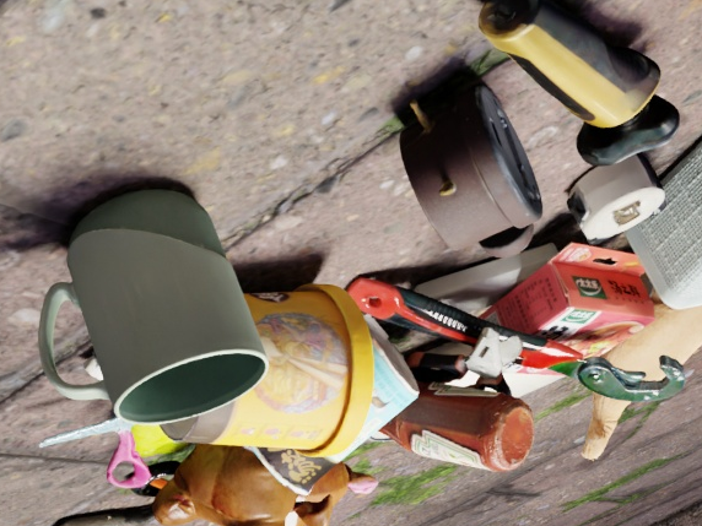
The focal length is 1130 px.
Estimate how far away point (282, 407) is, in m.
0.686
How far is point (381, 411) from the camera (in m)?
0.809
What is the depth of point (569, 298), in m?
0.874
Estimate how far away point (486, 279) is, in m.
0.868
